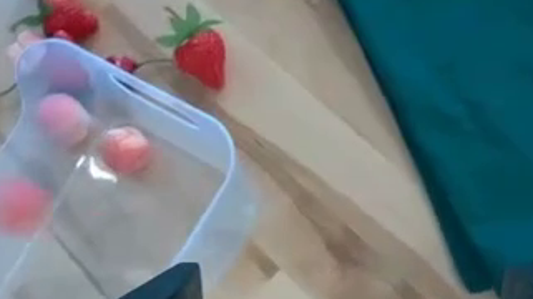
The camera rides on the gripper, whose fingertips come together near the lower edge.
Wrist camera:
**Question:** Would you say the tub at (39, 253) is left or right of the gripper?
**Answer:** left

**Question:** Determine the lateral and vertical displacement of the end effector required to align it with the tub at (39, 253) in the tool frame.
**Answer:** left 18.6 cm and down 9.7 cm

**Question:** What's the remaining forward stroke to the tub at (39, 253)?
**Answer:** about 20.8 cm

